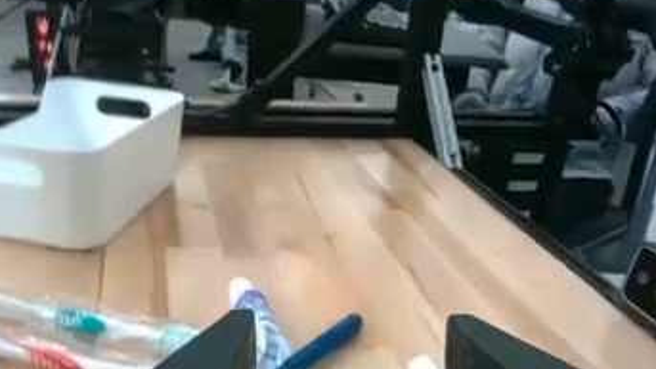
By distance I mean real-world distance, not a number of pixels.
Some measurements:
(1) How far from point x=209, y=266 is point x=299, y=312? A rough figure will do. Answer in a sentence.
Solution: Measured in 3D, the distance from point x=299, y=312 to point x=209, y=266 is 77 mm.
(2) Would you say point x=299, y=312 sits under 900 mm away from the camera?
Solution: yes
(3) How far does the camera sit from point x=574, y=262? A rough figure will do. Tell me briefly.
Solution: The z-distance from the camera to point x=574, y=262 is 471 mm.
(4) Between point x=209, y=266 and point x=272, y=337, which is at greater depth? Answer in a sentence.
Solution: In terms of distance to the camera, between point x=209, y=266 and point x=272, y=337 the larger belongs to point x=209, y=266.
(5) Check whether point x=320, y=161 lies at a greater depth than point x=132, y=287.
Solution: yes
(6) Tell me the distance from the camera to point x=188, y=260. A rough figure will do. Tell me briefly.
Solution: Looking through the camera, point x=188, y=260 is about 416 mm away.
